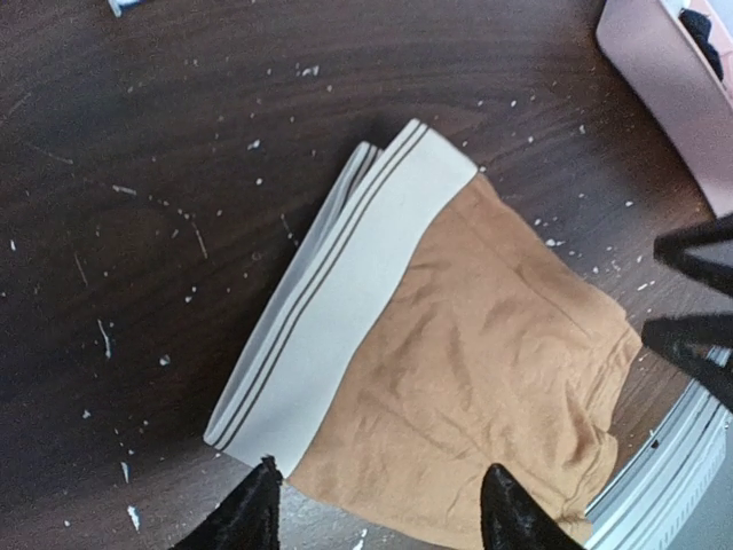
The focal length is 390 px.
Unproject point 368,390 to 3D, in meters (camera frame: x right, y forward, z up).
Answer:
(-0.004, 0.161, -0.045)

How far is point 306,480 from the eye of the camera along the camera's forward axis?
147 millimetres

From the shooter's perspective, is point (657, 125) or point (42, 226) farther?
point (657, 125)

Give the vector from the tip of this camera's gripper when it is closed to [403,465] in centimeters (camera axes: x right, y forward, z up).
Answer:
(1.1, 6.5, -2.8)

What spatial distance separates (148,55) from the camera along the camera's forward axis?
0.468ft

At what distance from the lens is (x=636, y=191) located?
0.841 feet

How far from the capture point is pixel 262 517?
76 mm

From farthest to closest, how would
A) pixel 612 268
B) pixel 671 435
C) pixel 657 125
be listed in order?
pixel 657 125 → pixel 671 435 → pixel 612 268

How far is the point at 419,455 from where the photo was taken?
0.530 ft

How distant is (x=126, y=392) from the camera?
0.13 meters

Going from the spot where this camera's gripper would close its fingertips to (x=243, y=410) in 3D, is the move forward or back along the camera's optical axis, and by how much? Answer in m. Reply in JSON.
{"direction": "forward", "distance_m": 0.041}

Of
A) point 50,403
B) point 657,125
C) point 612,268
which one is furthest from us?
point 657,125

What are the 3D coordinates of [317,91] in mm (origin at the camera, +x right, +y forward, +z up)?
(-29, 171, 96)

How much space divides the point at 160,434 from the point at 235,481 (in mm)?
38

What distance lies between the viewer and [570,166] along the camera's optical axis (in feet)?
0.75

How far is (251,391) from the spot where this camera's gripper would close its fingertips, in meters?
0.07

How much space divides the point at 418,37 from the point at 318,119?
9.0 cm

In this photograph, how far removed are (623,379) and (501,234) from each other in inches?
5.52

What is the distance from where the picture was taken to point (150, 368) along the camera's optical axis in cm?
13.6

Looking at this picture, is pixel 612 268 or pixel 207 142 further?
pixel 612 268

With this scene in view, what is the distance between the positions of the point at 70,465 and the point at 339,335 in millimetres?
136

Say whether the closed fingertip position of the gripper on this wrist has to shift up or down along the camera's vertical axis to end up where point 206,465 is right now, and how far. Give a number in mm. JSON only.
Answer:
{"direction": "down", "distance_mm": 24}

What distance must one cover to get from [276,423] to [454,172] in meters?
0.12

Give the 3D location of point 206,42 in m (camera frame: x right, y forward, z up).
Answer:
(-0.085, 0.153, 0.121)

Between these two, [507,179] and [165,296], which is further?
[507,179]

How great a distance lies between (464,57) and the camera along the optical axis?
0.21m

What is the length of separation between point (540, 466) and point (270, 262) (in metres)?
0.17
